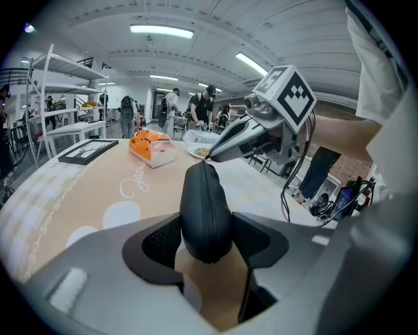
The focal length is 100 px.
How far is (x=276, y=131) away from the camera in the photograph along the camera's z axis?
0.394 feet

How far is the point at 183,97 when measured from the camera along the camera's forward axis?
15.975ft

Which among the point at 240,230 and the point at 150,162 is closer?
the point at 240,230

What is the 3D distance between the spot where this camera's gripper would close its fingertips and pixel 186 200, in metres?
0.032

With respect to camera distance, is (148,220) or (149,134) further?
(149,134)

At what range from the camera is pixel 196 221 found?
94mm

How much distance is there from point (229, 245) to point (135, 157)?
1.058ft

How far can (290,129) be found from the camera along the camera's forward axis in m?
0.106

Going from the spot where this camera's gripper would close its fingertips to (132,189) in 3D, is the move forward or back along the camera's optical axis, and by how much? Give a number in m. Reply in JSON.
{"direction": "forward", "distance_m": 0.054}

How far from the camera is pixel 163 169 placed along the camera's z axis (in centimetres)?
24.9

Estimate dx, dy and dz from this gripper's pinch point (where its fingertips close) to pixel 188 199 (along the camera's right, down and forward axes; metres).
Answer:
(-0.028, -0.013, 0.002)

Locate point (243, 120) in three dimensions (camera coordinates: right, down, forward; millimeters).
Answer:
(72, -83, 170)

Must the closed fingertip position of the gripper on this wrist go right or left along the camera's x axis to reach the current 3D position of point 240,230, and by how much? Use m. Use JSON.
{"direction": "right", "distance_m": 0.028}

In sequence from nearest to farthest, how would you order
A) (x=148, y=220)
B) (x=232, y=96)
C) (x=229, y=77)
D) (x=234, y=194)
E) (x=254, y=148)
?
1. (x=148, y=220)
2. (x=254, y=148)
3. (x=234, y=194)
4. (x=229, y=77)
5. (x=232, y=96)

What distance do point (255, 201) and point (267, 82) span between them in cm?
23.2

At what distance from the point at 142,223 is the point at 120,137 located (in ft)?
12.722

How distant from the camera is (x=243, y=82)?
3062mm

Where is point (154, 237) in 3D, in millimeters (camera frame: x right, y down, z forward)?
(-40, 58, 63)

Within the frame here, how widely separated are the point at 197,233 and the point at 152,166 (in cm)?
21.0

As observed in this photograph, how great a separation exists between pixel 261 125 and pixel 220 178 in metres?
0.175

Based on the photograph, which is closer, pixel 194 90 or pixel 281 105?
pixel 281 105

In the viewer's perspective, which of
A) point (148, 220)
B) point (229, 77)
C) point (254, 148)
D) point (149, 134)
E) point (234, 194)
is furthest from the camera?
point (229, 77)

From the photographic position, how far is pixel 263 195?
0.751 ft

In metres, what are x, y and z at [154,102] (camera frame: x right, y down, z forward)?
(-2.928, -3.558, 4.751)

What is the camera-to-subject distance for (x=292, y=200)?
230 mm

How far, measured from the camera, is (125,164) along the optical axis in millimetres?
228

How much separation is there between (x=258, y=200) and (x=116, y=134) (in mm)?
4294
